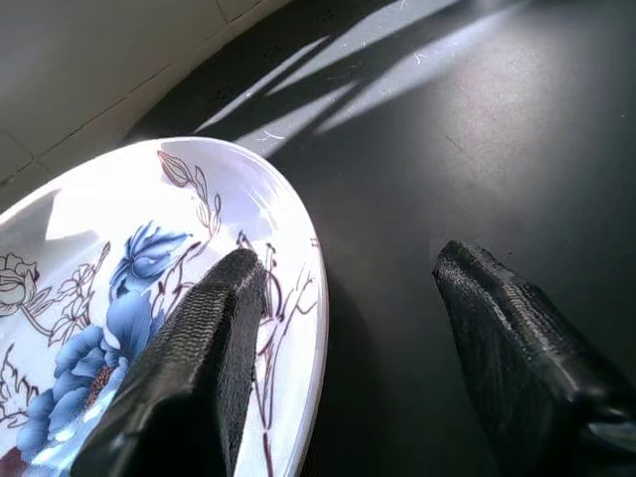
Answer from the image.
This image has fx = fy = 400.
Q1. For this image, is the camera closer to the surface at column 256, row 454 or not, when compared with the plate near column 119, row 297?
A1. Yes.

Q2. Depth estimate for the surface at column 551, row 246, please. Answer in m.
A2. Approx. 0.124 m.

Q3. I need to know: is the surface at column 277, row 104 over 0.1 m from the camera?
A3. Yes.

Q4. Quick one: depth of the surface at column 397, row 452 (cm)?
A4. Approx. 9.9 cm.

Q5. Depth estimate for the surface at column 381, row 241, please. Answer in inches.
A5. Approx. 5.8 in.

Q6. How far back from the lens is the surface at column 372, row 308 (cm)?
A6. Approx. 13.0 cm.

